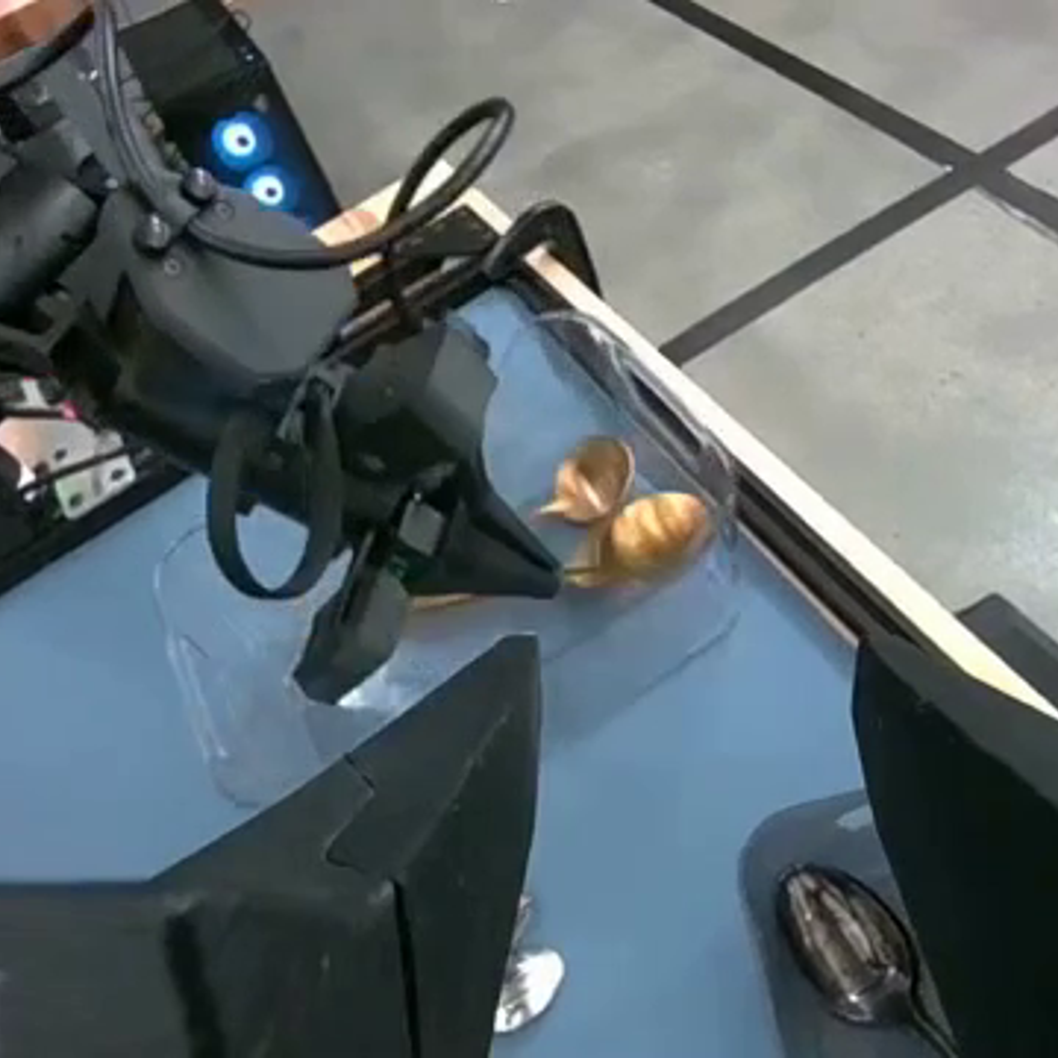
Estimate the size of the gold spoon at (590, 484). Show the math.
Real size ≈ 5.3 cm
Edges: (572, 522), (614, 438)
Apparent size = √((614 − 572)² + (522 − 438)²) = 94 px
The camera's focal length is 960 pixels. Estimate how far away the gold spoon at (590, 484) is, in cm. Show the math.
Depth = focal length × real size / apparent size = 960 × 5.3 / 94 = 54.1 cm
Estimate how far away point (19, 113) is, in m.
0.317
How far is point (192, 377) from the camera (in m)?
0.307
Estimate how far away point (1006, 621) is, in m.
0.808
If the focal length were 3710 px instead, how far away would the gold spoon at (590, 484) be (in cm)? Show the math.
Depth = focal length × real size / apparent size = 3710 × 5.3 / 94 = 209.2 cm
